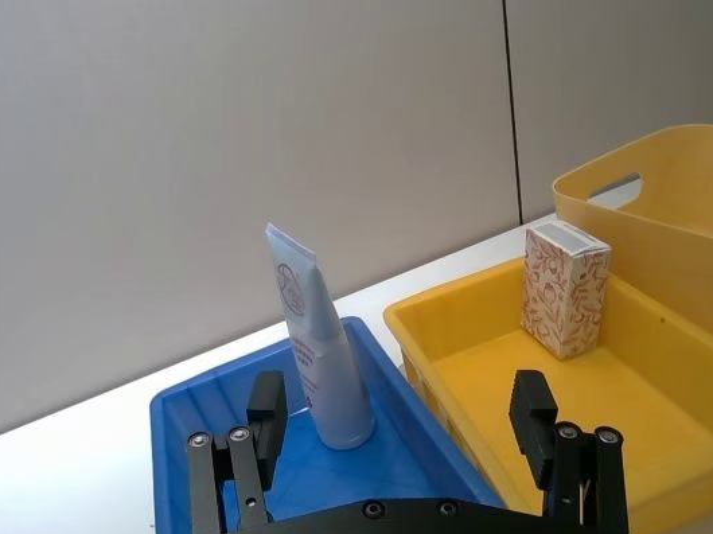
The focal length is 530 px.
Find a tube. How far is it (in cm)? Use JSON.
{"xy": [336, 400], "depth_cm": 33.8}
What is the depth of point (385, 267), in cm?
58.0
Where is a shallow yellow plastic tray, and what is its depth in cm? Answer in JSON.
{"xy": [701, 416], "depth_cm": 34.4}
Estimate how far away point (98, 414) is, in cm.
47.6
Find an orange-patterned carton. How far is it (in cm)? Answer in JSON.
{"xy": [567, 261], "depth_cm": 36.7}
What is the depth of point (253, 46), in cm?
41.3
